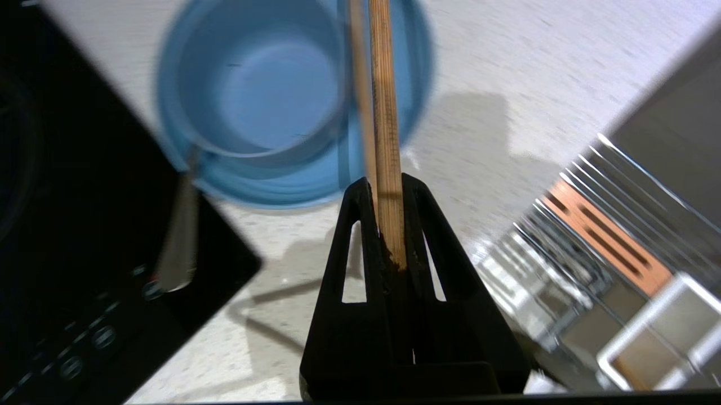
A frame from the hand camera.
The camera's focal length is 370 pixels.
Guess how far the black cooktop @ [67, 225] is from the lens. Answer in centimeters. -> about 28.9 centimetres
How far away does the spot at pixel [71, 172] sit from the point where this was shot? Answer in centimeters. -> about 30.1 centimetres
From where this photo was taken, how far away is the spot at pixel [247, 349]? Answer in centimeters. -> about 25.2 centimetres
Give me the range from the camera to the light blue bowl @ [265, 89]. Answer in centimeters. -> about 28.2 centimetres
